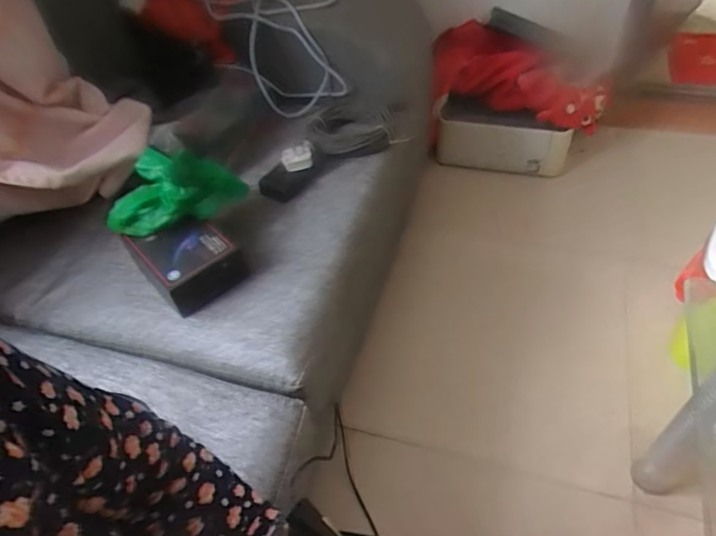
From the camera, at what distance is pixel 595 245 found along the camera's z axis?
128.9 centimetres

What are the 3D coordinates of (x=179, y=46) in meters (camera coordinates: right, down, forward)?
(-0.364, -0.450, 1.051)

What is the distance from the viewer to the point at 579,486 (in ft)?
3.056

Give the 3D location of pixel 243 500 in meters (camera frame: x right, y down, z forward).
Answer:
(-0.090, 0.184, 0.409)

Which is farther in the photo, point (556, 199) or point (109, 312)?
point (556, 199)

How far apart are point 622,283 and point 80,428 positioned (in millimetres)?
1179

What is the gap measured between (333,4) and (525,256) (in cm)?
75.5

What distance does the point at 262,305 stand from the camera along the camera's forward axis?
0.712m

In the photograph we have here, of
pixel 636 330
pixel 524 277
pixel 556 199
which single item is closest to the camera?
pixel 636 330

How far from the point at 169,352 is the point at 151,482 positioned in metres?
0.323

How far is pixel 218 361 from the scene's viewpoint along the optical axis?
0.676 m

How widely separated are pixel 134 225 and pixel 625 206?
117.1 centimetres

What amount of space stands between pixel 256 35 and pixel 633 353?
1.011 metres

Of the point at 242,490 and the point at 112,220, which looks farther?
the point at 112,220

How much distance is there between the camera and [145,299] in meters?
0.745

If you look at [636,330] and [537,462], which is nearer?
[537,462]

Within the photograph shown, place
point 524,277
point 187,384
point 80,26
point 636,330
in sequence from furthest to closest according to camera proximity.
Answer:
1. point 524,277
2. point 636,330
3. point 80,26
4. point 187,384

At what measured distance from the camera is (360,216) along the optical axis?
0.834 metres

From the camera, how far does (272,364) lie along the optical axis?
66.1 centimetres

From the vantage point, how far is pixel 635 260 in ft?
4.005

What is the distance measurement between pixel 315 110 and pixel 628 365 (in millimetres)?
838

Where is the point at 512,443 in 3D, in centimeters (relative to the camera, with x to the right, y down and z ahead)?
(29.9, 34.1, 100.2)

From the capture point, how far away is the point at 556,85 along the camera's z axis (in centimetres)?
131.4
